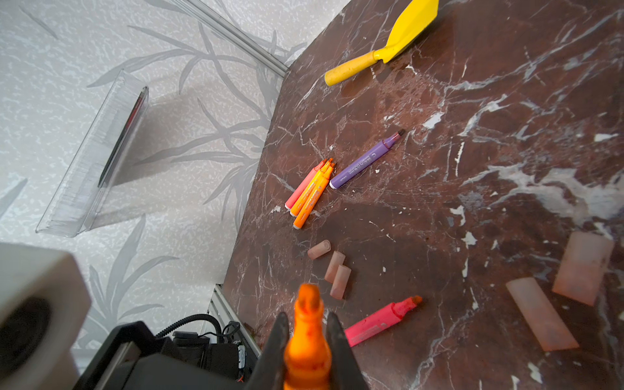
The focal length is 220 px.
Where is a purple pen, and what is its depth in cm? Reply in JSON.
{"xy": [364, 161], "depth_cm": 29.1}
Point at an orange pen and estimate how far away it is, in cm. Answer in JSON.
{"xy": [306, 340], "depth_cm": 6.9}
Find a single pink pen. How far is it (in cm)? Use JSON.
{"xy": [382, 321], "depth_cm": 20.6}
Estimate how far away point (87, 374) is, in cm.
9.9
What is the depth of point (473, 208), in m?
0.183
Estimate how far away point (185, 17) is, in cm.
65.6
